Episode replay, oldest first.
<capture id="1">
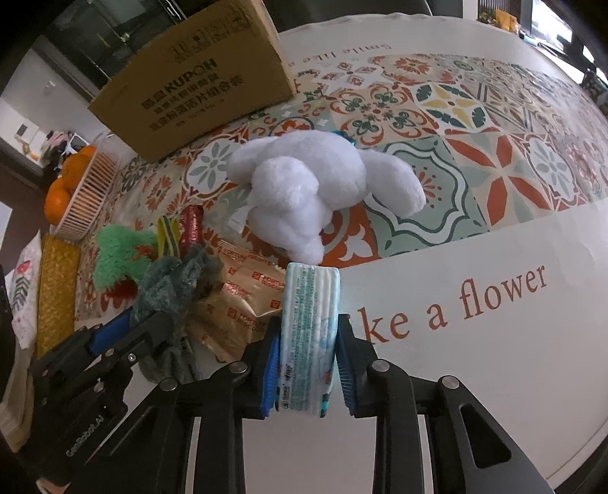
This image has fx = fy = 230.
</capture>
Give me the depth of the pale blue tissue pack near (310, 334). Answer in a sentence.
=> Relative to the camera, the pale blue tissue pack near (310, 334) sits at a depth of 10 centimetres.
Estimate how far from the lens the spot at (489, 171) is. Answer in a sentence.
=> From where the picture was taken, the spot at (489, 171) is about 15 centimetres away.
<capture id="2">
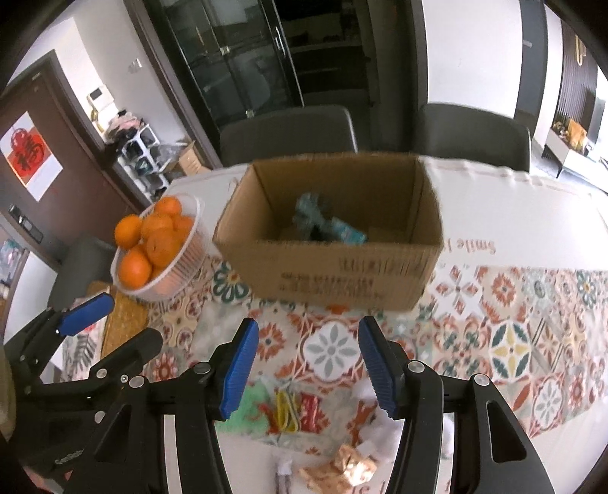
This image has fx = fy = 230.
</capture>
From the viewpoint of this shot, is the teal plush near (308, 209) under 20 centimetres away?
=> No
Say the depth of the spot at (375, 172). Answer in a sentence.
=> The spot at (375, 172) lies at roughly 28 centimetres from the camera.
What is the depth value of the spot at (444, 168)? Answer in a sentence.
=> The spot at (444, 168) is at a depth of 43 centimetres.
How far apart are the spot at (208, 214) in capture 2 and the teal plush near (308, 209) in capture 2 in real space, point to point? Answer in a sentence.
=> From the spot at (208, 214) in capture 2 to the teal plush near (308, 209) in capture 2 it is 33 centimetres.
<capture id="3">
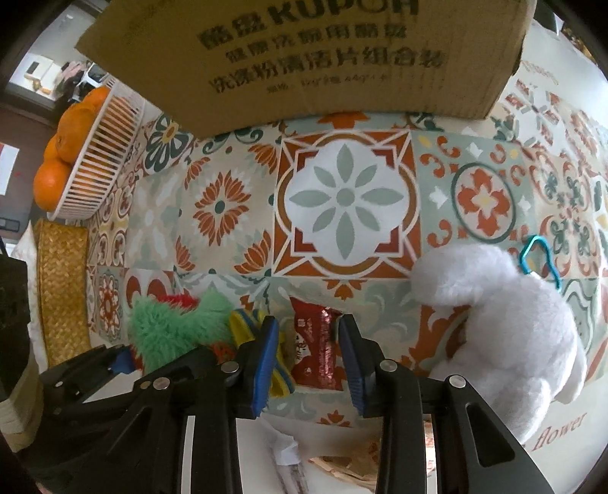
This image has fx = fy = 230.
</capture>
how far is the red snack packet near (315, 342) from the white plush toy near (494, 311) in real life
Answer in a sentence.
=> The distance from the white plush toy near (494, 311) to the red snack packet near (315, 342) is 9 centimetres.
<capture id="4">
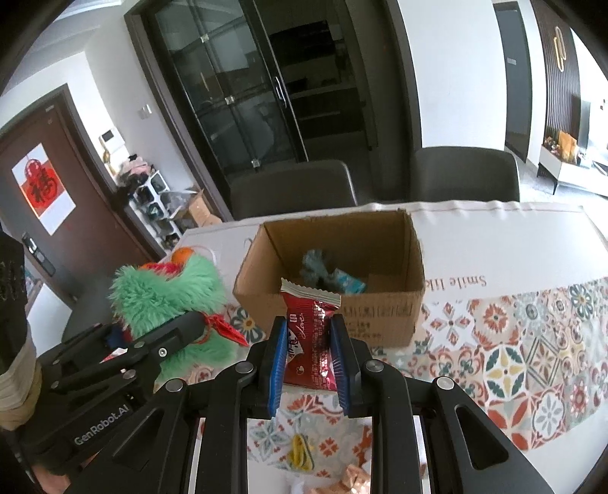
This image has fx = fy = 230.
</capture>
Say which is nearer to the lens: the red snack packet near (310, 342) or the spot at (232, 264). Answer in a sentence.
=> Depth-wise, of the red snack packet near (310, 342) and the spot at (232, 264), the nearer is the red snack packet near (310, 342).
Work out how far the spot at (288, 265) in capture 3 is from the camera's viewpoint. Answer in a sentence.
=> The z-distance from the camera to the spot at (288, 265) in capture 3 is 14 centimetres.
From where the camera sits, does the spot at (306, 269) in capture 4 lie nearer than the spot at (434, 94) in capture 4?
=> Yes
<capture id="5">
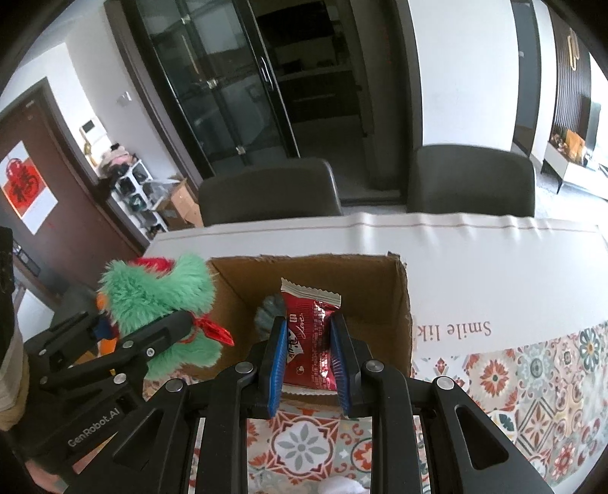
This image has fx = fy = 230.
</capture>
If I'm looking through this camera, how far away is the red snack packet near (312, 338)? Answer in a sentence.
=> The depth of the red snack packet near (312, 338) is 11 centimetres.
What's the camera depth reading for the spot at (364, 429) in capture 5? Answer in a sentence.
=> The estimated depth of the spot at (364, 429) in capture 5 from the camera is 24 centimetres.
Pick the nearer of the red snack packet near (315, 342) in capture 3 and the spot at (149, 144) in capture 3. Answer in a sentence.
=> The nearer to the camera, of the red snack packet near (315, 342) in capture 3 and the spot at (149, 144) in capture 3, is the red snack packet near (315, 342) in capture 3.
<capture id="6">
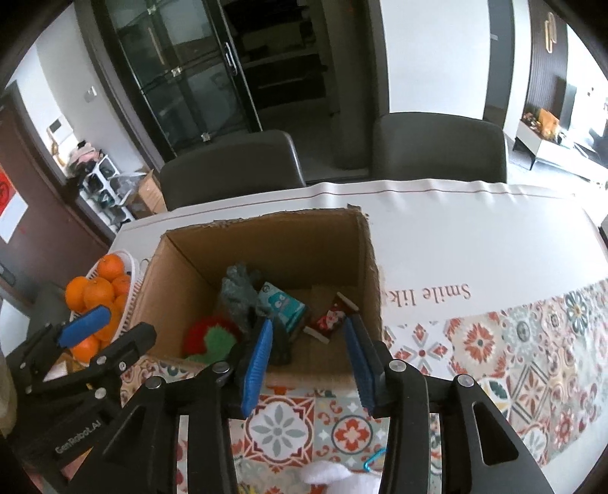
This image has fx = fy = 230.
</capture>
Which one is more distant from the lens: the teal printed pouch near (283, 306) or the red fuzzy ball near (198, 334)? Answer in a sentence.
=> Of the teal printed pouch near (283, 306) and the red fuzzy ball near (198, 334), the camera is farther from the teal printed pouch.
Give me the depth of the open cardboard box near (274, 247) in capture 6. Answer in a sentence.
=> In camera coordinates, the open cardboard box near (274, 247) in capture 6 has a depth of 26 centimetres.
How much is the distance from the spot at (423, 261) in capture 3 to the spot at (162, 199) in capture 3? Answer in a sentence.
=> A straight line from the spot at (423, 261) in capture 3 to the spot at (162, 199) in capture 3 would be 22 centimetres long.
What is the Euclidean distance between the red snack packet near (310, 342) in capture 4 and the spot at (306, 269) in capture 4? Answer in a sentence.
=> Taking depth into account, the red snack packet near (310, 342) in capture 4 and the spot at (306, 269) in capture 4 are 24 centimetres apart.
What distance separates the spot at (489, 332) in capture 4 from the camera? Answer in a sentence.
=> From the lens, the spot at (489, 332) in capture 4 is about 29 centimetres away.
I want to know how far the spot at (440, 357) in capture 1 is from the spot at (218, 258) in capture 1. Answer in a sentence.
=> The spot at (218, 258) in capture 1 lies at a distance from the spot at (440, 357) in capture 1 of about 16 centimetres.
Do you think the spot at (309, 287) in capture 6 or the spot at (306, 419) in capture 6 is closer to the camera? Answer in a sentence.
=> Of the spot at (309, 287) in capture 6 and the spot at (306, 419) in capture 6, the lower depth value goes to the spot at (306, 419) in capture 6.
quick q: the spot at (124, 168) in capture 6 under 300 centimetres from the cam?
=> Yes
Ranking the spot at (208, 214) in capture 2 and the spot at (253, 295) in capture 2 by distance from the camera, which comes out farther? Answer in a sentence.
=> Of the pair the spot at (208, 214) in capture 2 and the spot at (253, 295) in capture 2, the one farther out is the spot at (208, 214) in capture 2.
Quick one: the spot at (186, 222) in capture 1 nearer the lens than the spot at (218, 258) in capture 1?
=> No
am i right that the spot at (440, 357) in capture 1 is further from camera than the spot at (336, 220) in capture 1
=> No
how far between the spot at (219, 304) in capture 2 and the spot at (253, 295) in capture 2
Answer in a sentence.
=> The segment joining the spot at (219, 304) in capture 2 and the spot at (253, 295) in capture 2 has a length of 7 centimetres.
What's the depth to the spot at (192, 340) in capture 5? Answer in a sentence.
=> The estimated depth of the spot at (192, 340) in capture 5 from the camera is 13 centimetres.
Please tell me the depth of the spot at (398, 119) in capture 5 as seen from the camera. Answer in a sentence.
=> From where the picture was taken, the spot at (398, 119) in capture 5 is about 114 centimetres away.
